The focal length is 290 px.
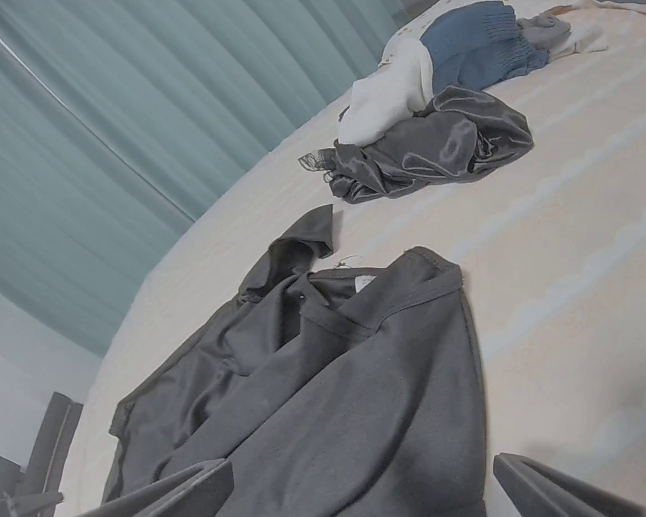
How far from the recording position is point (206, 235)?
90.5 centimetres

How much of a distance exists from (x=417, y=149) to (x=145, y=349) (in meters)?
0.66

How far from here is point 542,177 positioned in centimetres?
18.9

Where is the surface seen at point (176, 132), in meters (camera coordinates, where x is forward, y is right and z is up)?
(1.433, -0.777, 0.689)

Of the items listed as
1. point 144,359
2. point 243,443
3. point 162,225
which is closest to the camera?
point 243,443

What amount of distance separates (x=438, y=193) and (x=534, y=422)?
212mm

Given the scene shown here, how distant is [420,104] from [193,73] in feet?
4.74

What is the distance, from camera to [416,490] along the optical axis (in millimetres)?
102

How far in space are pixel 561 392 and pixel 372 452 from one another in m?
0.10

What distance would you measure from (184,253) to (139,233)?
0.94 metres

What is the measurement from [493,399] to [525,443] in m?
0.03

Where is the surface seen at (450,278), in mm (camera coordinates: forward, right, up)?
(172, 81, -11)

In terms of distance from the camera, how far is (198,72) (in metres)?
1.30

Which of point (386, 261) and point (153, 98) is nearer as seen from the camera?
point (386, 261)

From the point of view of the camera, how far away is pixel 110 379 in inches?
27.55

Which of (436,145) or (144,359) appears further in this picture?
(144,359)

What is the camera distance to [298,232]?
0.32 metres

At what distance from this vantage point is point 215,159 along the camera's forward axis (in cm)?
154.1

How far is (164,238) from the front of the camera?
5.638 feet

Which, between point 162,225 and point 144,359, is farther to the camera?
point 162,225

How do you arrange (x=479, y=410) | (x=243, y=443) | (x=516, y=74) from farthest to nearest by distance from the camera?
(x=516, y=74)
(x=243, y=443)
(x=479, y=410)

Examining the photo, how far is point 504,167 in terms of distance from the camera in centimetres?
22.6

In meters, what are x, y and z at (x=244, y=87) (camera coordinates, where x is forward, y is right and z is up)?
(1.374, -0.404, 0.871)
